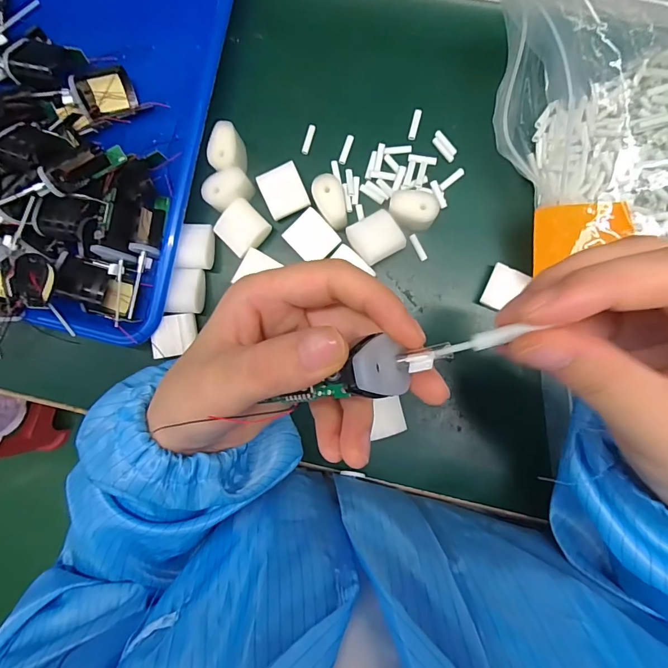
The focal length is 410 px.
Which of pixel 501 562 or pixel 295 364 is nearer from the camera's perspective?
pixel 295 364

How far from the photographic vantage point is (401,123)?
33.3cm

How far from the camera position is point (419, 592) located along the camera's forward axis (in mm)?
192

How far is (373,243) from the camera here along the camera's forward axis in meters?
0.312

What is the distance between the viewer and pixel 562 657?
0.580 feet

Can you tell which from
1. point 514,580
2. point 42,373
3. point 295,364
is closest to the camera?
point 295,364

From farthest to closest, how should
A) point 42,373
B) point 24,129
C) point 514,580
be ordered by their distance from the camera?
1. point 42,373
2. point 24,129
3. point 514,580

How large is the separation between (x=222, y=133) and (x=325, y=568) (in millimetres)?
299

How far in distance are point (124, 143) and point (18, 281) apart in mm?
137

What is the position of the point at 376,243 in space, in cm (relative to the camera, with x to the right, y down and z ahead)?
(3.2, -6.9, 31.2)

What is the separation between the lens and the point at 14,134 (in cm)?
30.3

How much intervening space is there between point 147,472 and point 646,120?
1.271 feet

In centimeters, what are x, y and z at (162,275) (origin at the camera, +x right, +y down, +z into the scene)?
(-13.4, -4.6, 32.3)

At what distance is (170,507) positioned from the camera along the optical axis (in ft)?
0.583

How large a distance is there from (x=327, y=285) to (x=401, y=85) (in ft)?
0.866

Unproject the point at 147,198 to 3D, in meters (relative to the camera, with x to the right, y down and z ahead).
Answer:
(-0.153, -0.111, 0.336)

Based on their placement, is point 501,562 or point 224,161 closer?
point 501,562

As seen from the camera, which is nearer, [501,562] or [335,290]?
[335,290]

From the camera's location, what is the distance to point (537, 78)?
297 mm

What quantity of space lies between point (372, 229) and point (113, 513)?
0.248 meters

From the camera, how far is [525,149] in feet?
1.020

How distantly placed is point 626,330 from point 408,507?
0.179 m

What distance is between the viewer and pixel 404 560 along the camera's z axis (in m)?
0.211
